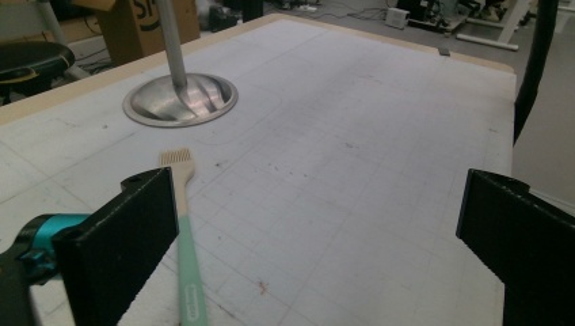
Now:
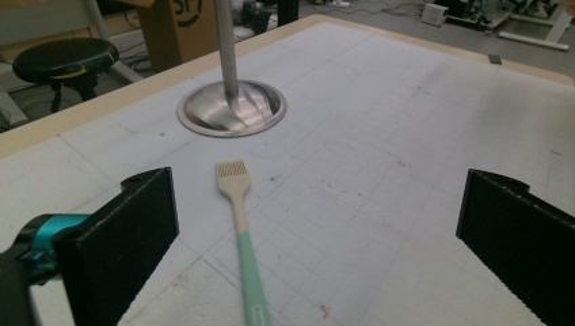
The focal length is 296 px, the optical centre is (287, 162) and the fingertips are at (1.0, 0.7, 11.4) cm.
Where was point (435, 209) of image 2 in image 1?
[379, 186]
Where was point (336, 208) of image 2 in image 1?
[281, 189]
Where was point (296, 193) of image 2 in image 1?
[241, 177]
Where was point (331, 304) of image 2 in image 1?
[269, 280]
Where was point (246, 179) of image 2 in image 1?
[189, 166]
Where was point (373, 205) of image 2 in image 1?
[318, 185]
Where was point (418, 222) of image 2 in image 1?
[362, 198]
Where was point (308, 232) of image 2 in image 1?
[251, 213]
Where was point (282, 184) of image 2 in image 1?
[228, 169]
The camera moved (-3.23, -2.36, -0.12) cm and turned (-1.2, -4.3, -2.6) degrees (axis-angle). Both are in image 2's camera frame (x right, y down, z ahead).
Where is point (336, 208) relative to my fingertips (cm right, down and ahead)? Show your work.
Same point in image 1: (281, 189)
Lens distortion: small
Without the rotation = (281, 189) rotated by (1.2, 4.3, 2.6) degrees = (302, 183)
Parallax in x = 302 - 336 = -34 px
Pixels from centre = 302 - 287 = 15 px
Depth = (focal length * move right - pixels from centre * move ahead) / parallax = (296 * (-3.23) - 15 * (-0.12)) / (-34) = (-956.08 - (-1.8)) / (-34) = -954.28 / (-34) = 28.1 cm
Right of the camera = (x - centre x) * depth / focal length = (336 - 287) * 28.1 / 296 = 4.7 cm
Down from the camera = (y - centre y) * depth / focal length = (208 - 162) * 28.1 / 296 = 4.4 cm
Offset = (right, down, depth) - fingertips = (4.7, 4.4, 28.1) - (1.0, 0.7, 11.4) = (3.7, 3.7, 16.7) cm
Is that point where the fingertips would close? no
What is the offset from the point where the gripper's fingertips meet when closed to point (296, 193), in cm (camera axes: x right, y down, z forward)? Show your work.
Same point in image 1: (241, 177)
Lens distortion: small
Without the rotation = (241, 177) rotated by (1.2, 4.3, 2.6) degrees = (263, 169)
Parallax in x = 263 - 296 = -33 px
Pixels from centre = 263 - 287 = -24 px
Depth = (focal length * move right - pixels from centre * move ahead) / parallax = (296 * (-3.23) - (-24) * (-0.12)) / (-33) = (-956.08 - 2.88) / (-33) = -958.96 / (-33) = 29.1 cm
Right of the camera = (x - centre x) * depth / focal length = (296 - 287) * 29.1 / 296 = 0.9 cm
Down from the camera = (y - centre y) * depth / focal length = (193 - 162) * 29.1 / 296 = 3.0 cm
Offset = (right, down, depth) - fingertips = (0.9, 3.0, 29.1) - (1.0, 0.7, 11.4) = (-0.1, 2.3, 17.7) cm
Is that point where the fingertips would close? no
